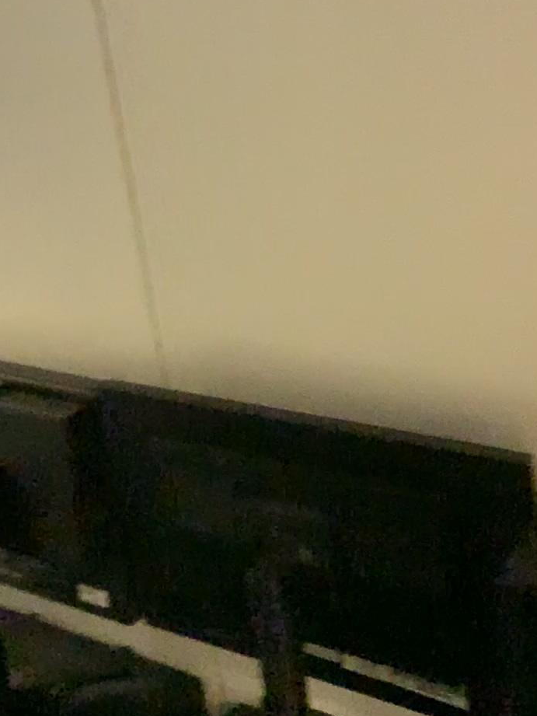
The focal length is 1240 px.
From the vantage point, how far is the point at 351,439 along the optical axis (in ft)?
4.57

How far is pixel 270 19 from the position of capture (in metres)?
1.27

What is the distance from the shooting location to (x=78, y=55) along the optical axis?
1.44 metres

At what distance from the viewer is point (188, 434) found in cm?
144

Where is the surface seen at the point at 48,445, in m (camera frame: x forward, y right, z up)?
(1.58, -0.28, -0.11)

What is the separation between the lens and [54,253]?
63.3 inches

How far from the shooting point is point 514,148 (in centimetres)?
117

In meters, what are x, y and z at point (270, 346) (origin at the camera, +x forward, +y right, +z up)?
(1.46, 0.00, 0.01)

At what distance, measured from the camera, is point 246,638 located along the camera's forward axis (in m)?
1.50

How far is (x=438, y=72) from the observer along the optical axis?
119 centimetres

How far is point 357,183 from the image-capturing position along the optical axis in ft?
4.24

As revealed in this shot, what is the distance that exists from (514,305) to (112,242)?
0.54 metres

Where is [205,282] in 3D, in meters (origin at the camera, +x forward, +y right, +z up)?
(1.47, -0.07, 0.09)
